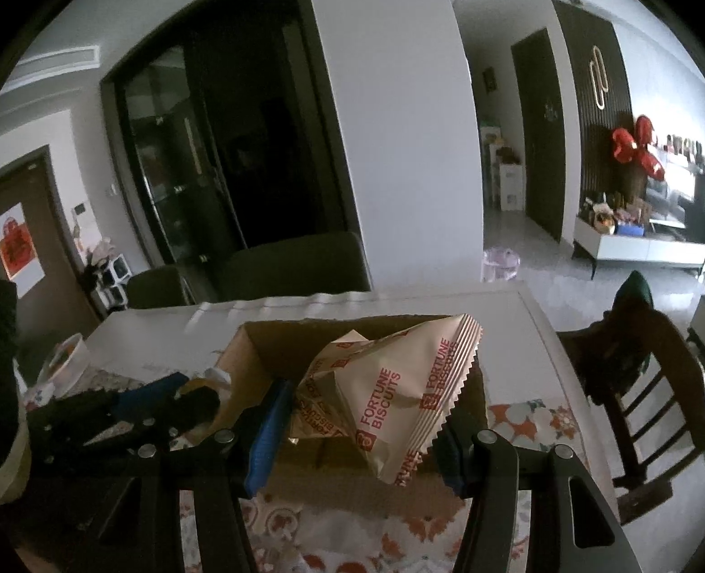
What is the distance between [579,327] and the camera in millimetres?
1221

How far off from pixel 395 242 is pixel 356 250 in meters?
0.756

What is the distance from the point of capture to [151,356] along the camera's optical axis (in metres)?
0.532

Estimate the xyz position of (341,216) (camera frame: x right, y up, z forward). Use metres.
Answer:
(-0.058, 0.359, 1.402)

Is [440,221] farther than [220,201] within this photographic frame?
No

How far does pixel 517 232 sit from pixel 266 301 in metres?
2.650

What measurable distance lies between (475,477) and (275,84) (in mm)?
1604

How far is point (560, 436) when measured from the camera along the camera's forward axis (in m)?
0.227

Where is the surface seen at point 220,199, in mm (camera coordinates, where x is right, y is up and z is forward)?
(-770, 521, 1452)

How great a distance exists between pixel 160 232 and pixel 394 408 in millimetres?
2077

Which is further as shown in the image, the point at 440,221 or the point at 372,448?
the point at 440,221

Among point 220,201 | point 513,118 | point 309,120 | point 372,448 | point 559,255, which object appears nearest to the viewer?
point 372,448

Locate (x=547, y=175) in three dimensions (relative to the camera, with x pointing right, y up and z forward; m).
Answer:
(1.911, 1.142, 2.109)

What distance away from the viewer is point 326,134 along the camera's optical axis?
114.9cm

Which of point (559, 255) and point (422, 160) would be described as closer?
point (422, 160)

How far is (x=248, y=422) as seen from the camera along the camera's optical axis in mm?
83

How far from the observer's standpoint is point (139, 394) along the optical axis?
123mm

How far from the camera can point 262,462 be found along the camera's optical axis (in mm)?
72

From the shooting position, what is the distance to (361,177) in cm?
118.0

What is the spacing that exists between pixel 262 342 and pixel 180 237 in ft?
5.820

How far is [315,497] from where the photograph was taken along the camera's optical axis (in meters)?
0.205

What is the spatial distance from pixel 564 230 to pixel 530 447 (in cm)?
253.4

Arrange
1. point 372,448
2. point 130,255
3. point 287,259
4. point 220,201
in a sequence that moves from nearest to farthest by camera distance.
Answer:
1. point 372,448
2. point 287,259
3. point 220,201
4. point 130,255
